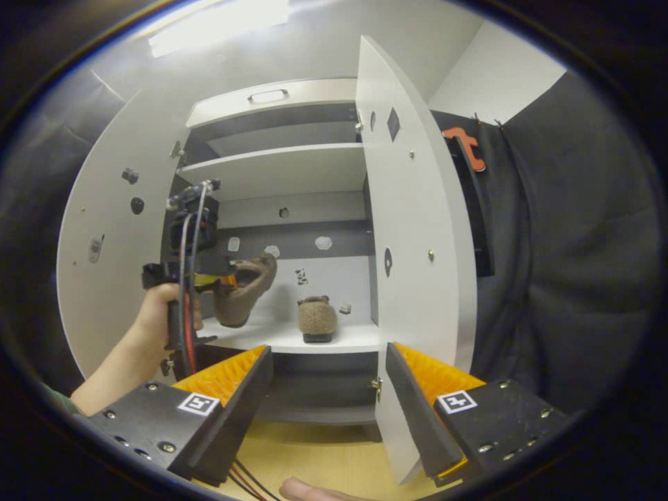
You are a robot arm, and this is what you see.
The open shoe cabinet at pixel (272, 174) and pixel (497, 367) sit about 127.2 cm from each other.
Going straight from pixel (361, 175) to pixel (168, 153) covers 53.4 cm.
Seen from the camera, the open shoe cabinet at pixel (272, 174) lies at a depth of 56.3 cm.
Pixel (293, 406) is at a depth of 37.8 cm.
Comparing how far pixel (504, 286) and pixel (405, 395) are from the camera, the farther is pixel (504, 286).
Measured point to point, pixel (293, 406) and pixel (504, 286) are 88.7 cm apart.
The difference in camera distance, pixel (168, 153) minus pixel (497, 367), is -29.6 cm.
